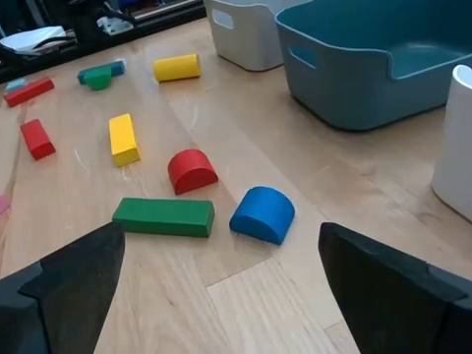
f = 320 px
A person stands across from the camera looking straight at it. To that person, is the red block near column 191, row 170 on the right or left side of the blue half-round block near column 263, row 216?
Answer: right
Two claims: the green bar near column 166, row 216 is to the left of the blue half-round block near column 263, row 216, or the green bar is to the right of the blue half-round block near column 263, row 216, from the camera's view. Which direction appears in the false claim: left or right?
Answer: right
